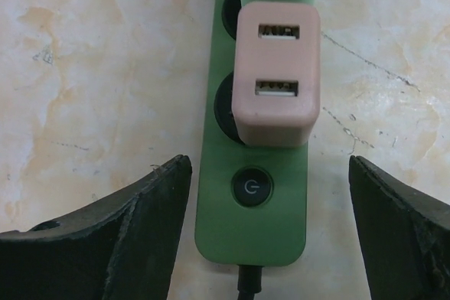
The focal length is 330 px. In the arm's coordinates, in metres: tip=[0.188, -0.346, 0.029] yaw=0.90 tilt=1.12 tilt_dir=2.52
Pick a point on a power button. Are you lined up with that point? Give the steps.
Power button: pixel (250, 180)
Going straight down, the gripper lands at: (268, 165)
Offset right in the image ~ -0.006 m
Offset up in the image ~ -0.007 m
Image right, in the arm's axes = (cos(yaw), sin(yaw)) = (cos(0.90), sin(0.90)) = (0.622, 0.783)
Image up, in the arm's axes = (-sin(yaw), cos(yaw)) = (-0.783, 0.622)
Move = offset right * image right + offset up * image up = -0.006 * (0.622, 0.783) + (-0.007) * (-0.783, 0.622) = (0.002, -0.009) m
Goal = tip + move = (0.188, -0.346) + (0.002, -0.009) = (0.190, -0.355) m
Distance to move = sqrt(0.002**2 + (-0.009)**2) = 0.009 m
Lined up (within 0.02 m)? 0.009 < 0.02, so yes
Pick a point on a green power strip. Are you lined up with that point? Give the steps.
Green power strip: pixel (246, 235)
Going straight down, the gripper lands at: (268, 165)
Offset right in the image ~ -0.008 m
Offset up in the image ~ -0.029 m
Image right, in the arm's axes = (cos(yaw), sin(yaw)) = (cos(0.90), sin(0.90)) = (0.622, 0.783)
Image up, in the arm's axes = (-sin(yaw), cos(yaw)) = (-0.783, 0.622)
Move = offset right * image right + offset up * image up = -0.008 * (0.622, 0.783) + (-0.029) * (-0.783, 0.622) = (0.018, -0.024) m
Goal = tip + move = (0.188, -0.346) + (0.018, -0.024) = (0.206, -0.370) m
Distance to move = sqrt(0.018**2 + (-0.024)**2) = 0.030 m
Lined up (within 0.02 m)? 0.030 >= 0.02, so no
